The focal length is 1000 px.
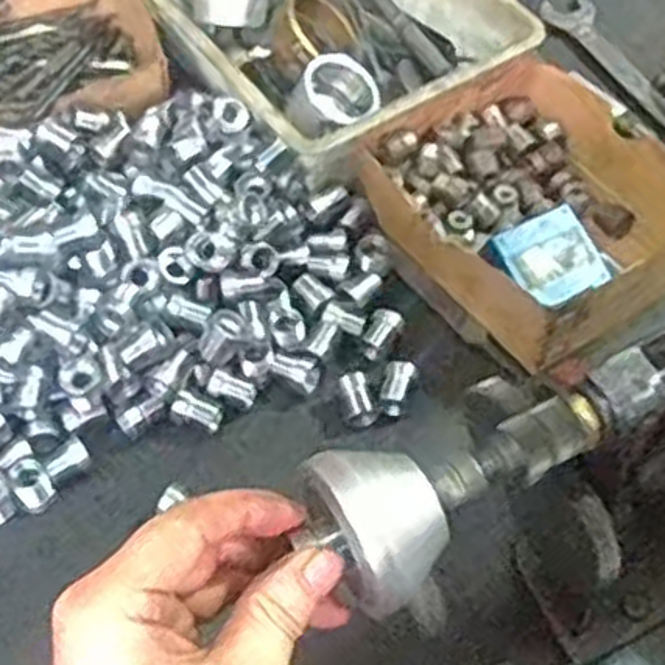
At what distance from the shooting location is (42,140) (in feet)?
1.90

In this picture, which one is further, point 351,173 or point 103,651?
point 351,173

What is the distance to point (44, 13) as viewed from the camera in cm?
67.7

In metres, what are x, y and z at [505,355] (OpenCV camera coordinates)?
(0.093, 0.013, 0.552)

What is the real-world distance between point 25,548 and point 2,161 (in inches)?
8.73

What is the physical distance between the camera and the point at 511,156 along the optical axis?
61.5 cm

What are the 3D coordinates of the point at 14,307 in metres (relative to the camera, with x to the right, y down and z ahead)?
(-0.157, -0.012, 0.490)

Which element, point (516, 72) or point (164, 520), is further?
point (516, 72)

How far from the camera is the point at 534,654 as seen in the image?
17.61 inches

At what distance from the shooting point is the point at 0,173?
0.56 metres

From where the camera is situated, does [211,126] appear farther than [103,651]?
Yes

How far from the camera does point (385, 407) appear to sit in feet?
1.71

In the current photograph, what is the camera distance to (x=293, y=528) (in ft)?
0.98

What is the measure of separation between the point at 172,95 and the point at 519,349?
0.26 metres

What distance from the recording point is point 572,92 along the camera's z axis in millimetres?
615

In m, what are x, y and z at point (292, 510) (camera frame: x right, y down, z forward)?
(-0.012, 0.054, 0.302)

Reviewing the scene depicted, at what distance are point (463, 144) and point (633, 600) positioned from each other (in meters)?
0.28

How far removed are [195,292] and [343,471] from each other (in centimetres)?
25.9

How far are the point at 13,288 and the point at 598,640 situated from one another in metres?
0.32

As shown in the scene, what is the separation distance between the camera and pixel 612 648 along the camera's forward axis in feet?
1.48

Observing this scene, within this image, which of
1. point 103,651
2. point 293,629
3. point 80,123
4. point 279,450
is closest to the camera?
point 103,651

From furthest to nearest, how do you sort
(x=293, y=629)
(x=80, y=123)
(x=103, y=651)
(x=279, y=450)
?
(x=80, y=123) → (x=279, y=450) → (x=293, y=629) → (x=103, y=651)

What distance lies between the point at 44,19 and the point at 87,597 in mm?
515
